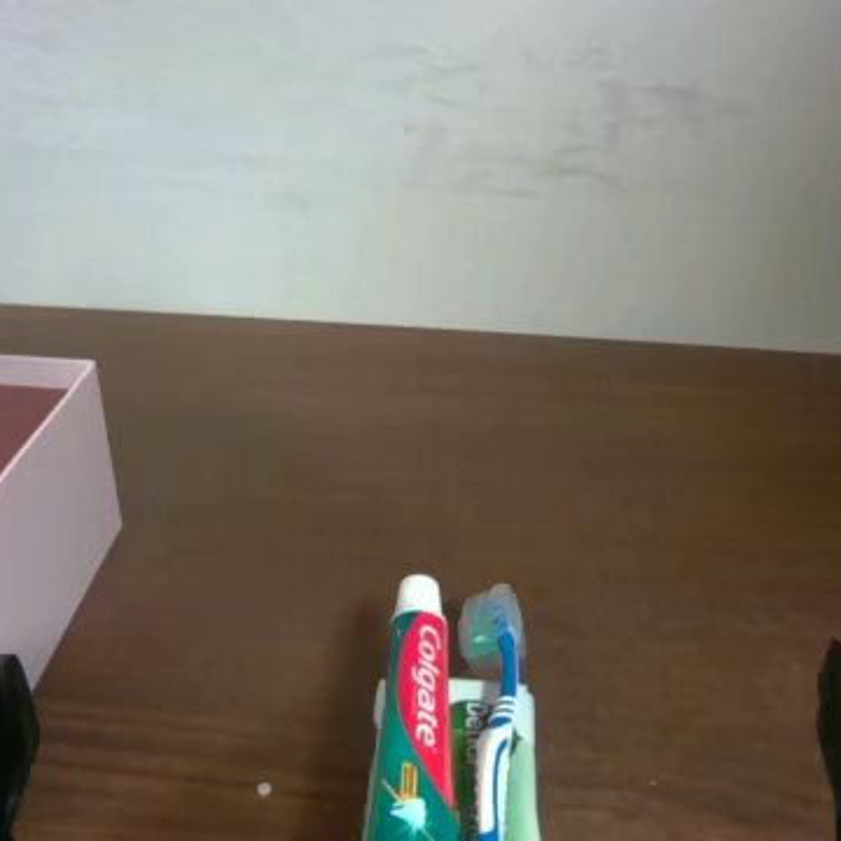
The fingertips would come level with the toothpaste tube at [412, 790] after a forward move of 8.0 cm.
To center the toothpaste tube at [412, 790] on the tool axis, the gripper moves 0.4 cm right and 11.5 cm down.
